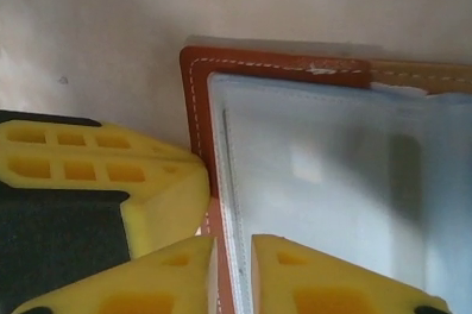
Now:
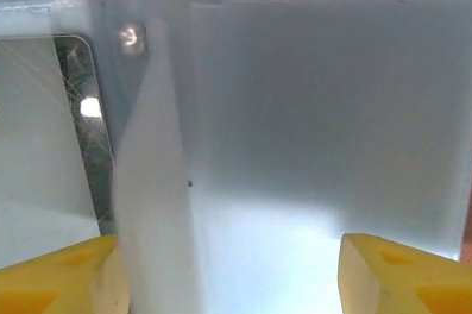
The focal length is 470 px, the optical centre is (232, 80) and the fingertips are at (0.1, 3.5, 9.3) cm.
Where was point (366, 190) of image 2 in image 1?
out of view
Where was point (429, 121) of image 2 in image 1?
out of view
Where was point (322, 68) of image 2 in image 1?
out of view
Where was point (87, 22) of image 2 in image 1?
[424, 121]
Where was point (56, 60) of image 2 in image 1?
[387, 151]
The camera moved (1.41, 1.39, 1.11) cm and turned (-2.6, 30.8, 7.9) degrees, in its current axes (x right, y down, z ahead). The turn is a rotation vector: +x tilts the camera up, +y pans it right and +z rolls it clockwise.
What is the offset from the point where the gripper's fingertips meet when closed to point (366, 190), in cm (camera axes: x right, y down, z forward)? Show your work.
Same point in image 1: out of view, so can't triangulate
Depth by eye ~ 10.4 cm
Right of the camera = (x - centre x) * depth / focal length = (366 - 232) * 10.4 / 470 = 3.0 cm
Down from the camera = (y - centre y) * depth / focal length = (190 - 80) * 10.4 / 470 = 2.4 cm
From the fingertips = (right, down, depth) - fingertips = (3.0, 2.4, 10.4) - (0.1, 3.5, 9.3) = (2.9, -1.1, 1.1) cm
Would closing now pinch that exact spot? maybe
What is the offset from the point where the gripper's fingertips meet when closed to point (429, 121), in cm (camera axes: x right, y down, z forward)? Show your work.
Same point in image 1: out of view, so can't triangulate
Depth by eye ~ 9.6 cm
Right of the camera = (x - centre x) * depth / focal length = (429 - 232) * 9.6 / 470 = 4.0 cm
Down from the camera = (y - centre y) * depth / focal length = (121 - 80) * 9.6 / 470 = 0.8 cm
From the fingertips = (right, down, depth) - fingertips = (4.0, 0.8, 9.6) - (0.1, 3.5, 9.3) = (3.9, -2.7, 0.3) cm
Would closing now pinch that exact spot? no
